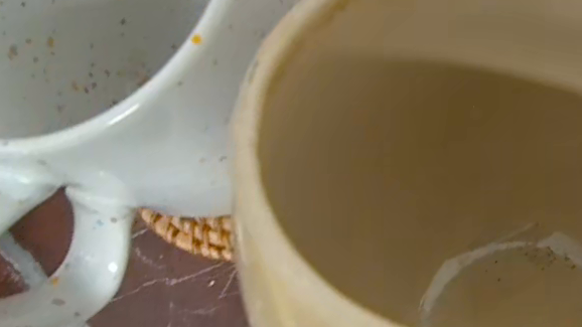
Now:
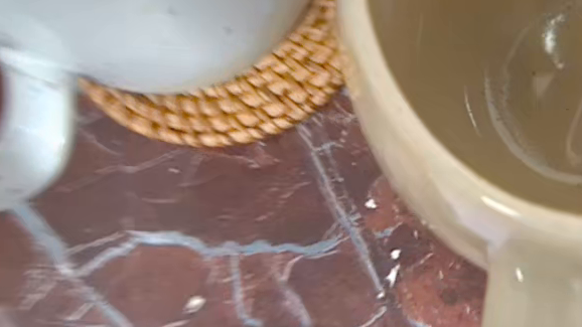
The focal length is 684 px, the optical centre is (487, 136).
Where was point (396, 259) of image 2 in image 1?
out of view
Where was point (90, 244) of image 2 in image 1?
out of view
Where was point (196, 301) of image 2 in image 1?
out of view
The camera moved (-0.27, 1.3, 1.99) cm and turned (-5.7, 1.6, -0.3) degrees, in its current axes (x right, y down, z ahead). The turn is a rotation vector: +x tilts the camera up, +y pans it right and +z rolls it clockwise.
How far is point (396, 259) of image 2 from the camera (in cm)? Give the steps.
In image 1: out of view, so can't triangulate
Estimated depth ≈ 19.8 cm
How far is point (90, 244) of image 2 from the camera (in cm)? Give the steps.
In image 1: out of view, so can't triangulate
Estimated depth ≈ 20.6 cm
